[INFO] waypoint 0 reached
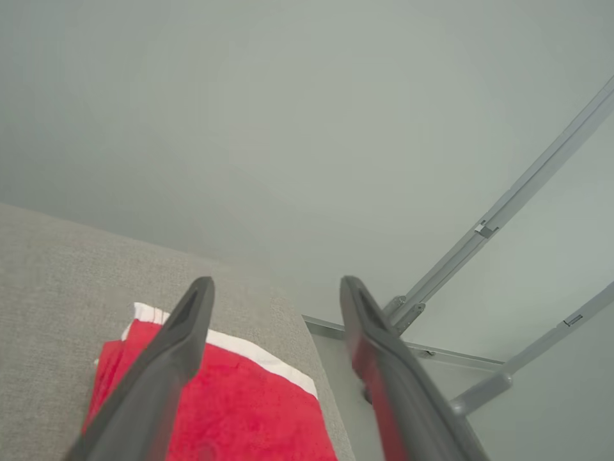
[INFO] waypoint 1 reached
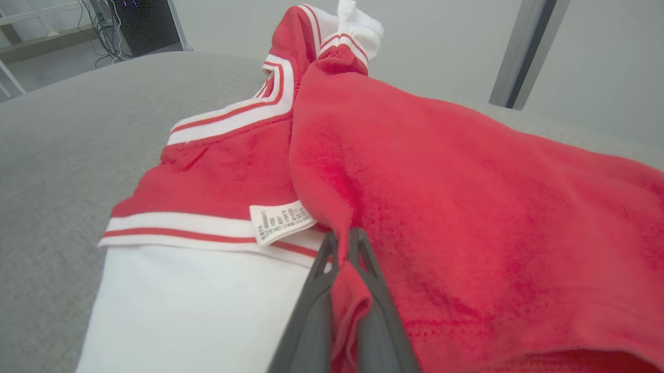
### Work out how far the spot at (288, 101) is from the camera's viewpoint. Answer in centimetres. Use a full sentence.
Looking through the camera, the spot at (288, 101) is about 19.7 centimeters away.

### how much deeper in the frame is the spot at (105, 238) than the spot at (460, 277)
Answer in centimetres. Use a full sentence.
The distance from the camera to the spot at (105, 238) exceeds that to the spot at (460, 277) by 3.3 centimeters.

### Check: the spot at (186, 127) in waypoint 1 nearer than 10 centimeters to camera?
no

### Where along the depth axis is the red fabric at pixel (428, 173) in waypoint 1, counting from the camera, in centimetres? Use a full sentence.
The camera is separated from the red fabric at pixel (428, 173) in waypoint 1 by 11.7 centimeters.

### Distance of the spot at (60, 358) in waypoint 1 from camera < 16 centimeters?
yes

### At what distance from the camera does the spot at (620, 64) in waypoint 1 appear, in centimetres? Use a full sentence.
In camera coordinates, the spot at (620, 64) in waypoint 1 has a depth of 40.3 centimeters.

